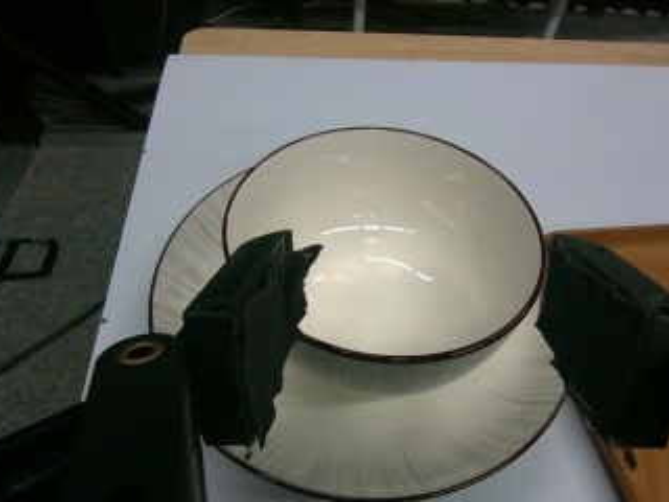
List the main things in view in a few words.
Bowl, plate, table, gripper jaws, brown wooden object
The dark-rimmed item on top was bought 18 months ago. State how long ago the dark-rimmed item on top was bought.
18 months ago
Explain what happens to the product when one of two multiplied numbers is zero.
The product is always zero when one of the numbers is zero.
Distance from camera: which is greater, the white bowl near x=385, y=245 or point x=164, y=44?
Point x=164, y=44
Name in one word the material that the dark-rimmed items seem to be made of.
Ceramic
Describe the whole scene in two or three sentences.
A glossy off-white bowl with a dark brown rim sits on a matching plate on a white tabletop. The two black jaws of a gripper reach in from either side, and a brown wooden object is partly visible at the right. The floor and background are dark.
